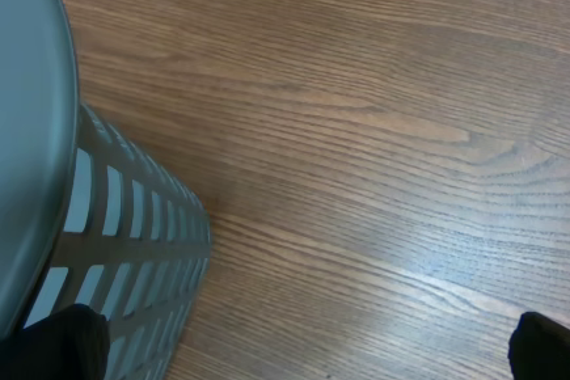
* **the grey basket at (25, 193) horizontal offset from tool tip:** left by 52 millimetres
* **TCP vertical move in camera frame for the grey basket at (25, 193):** up
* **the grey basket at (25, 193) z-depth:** 79 millimetres
